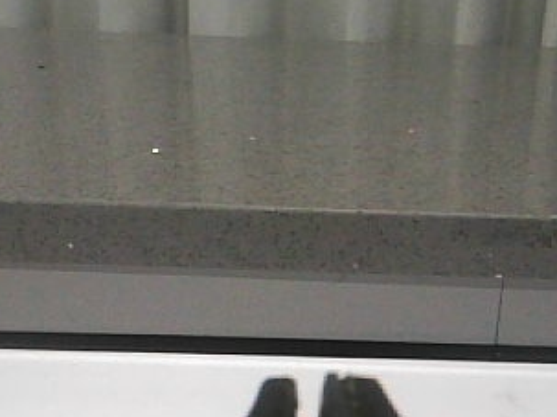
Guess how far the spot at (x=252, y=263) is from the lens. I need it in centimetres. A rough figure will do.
I'd say 53 centimetres.
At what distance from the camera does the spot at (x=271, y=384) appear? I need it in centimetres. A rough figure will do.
12 centimetres.
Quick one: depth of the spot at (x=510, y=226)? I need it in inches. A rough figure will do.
About 20 inches from the camera.
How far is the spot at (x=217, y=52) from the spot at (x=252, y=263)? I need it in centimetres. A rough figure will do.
Roughly 55 centimetres.
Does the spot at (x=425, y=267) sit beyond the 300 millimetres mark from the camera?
yes
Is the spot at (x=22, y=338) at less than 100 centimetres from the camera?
yes
